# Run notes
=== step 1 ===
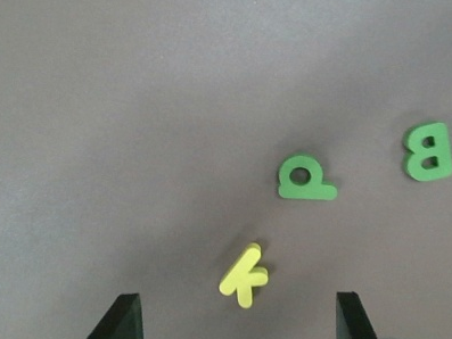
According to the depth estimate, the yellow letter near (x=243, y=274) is 25.2 cm from the camera.
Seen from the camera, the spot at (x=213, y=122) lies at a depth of 24.1 cm.
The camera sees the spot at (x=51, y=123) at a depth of 24.7 cm.
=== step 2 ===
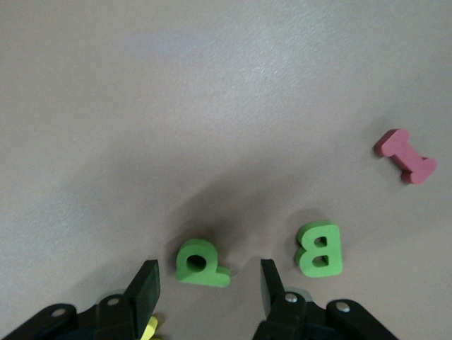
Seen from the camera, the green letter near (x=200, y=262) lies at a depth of 16.3 cm.
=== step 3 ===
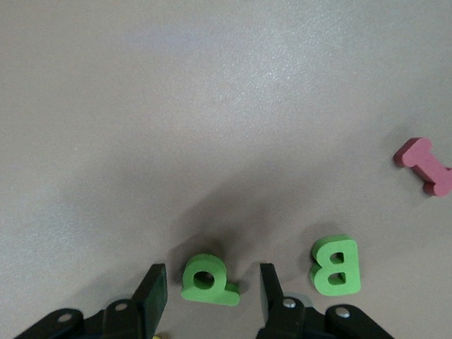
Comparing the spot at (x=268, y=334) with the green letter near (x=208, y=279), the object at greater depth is the green letter near (x=208, y=279).
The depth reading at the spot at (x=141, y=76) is 14.9 cm.
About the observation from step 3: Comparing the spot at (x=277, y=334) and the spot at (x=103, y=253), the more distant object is the spot at (x=103, y=253).
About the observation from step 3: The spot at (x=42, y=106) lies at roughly 15.2 cm from the camera.
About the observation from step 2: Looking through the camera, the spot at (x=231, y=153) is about 15.4 cm away.
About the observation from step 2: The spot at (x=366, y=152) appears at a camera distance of 15.5 cm.
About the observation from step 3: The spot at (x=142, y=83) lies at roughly 14.9 cm from the camera.
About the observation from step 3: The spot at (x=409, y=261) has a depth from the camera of 15.8 cm.
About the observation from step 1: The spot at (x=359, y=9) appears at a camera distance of 22.2 cm.
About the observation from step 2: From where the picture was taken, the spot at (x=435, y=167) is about 14.8 cm away.
